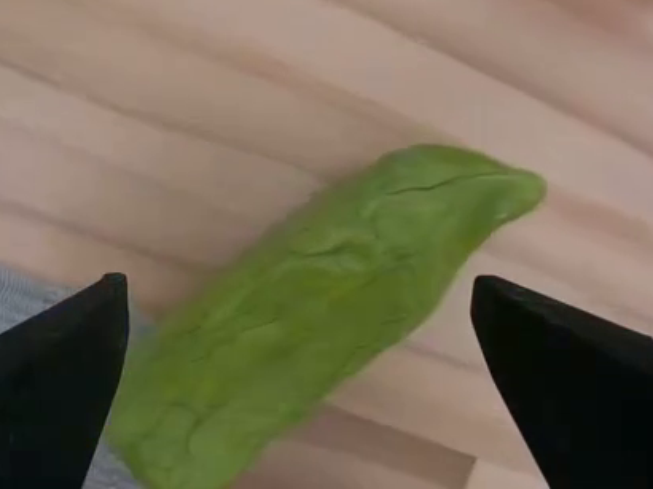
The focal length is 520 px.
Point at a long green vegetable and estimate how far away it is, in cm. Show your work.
Position in the image: (312, 306)
Edge pixels: (122, 460), (489, 157)
Apparent size = √((489 - 122)² + (460 - 157)²) = 476 px
Real size ≈ 13.9 cm
Distance from the camera = focal length × real size / apparent size = 520 × 13.9 / 476 = 15.2 cm
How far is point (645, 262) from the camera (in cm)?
17.0
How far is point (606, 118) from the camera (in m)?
0.166
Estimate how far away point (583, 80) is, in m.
0.165
